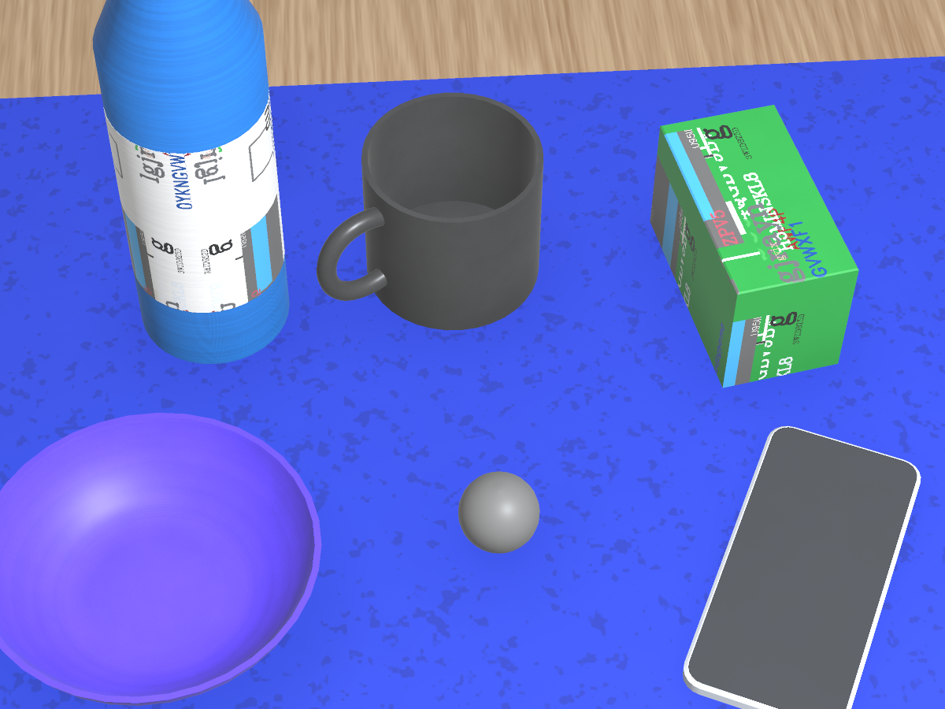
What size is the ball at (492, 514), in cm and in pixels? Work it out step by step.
Actual span ~ 3.7 cm
Edges: (462, 530), (535, 494)
Apparent span = sqrt((535 - 462)**2 + (530 - 494)**2) = 81 px
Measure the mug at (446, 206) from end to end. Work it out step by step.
Actual span ~ 12.0 cm
Edges: (410, 321), (481, 96)
Apparent span = sqrt((481 - 410)**2 + (321 - 96)**2) = 236 px
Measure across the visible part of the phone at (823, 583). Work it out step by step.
Actual span ~ 7.5 cm
Edges: (725, 554), (883, 602)
Apparent span = sqrt((883 - 725)**2 + (602 - 554)**2) = 165 px
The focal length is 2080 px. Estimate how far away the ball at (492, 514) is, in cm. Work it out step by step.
Depth = focal length * actual span / apparent span = 2080 * 3.7 / 81 = 95.0 cm
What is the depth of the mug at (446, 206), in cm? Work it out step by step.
Depth = focal length * actual span / apparent span = 2080 * 12.0 / 236 = 105.8 cm
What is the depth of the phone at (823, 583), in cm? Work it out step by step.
Depth = focal length * actual span / apparent span = 2080 * 7.5 / 165 = 94.5 cm
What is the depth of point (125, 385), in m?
1.04
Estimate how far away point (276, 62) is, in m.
2.13
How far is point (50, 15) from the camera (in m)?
2.18
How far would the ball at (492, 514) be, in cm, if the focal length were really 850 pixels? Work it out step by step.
Depth = focal length * actual span / apparent span = 850 * 3.7 / 81 = 38.8 cm
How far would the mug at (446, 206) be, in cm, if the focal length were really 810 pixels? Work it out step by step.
Depth = focal length * actual span / apparent span = 810 * 12.0 / 236 = 41.2 cm
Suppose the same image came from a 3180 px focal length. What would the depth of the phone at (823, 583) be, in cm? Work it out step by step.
Depth = focal length * actual span / apparent span = 3180 * 7.5 / 165 = 144.5 cm
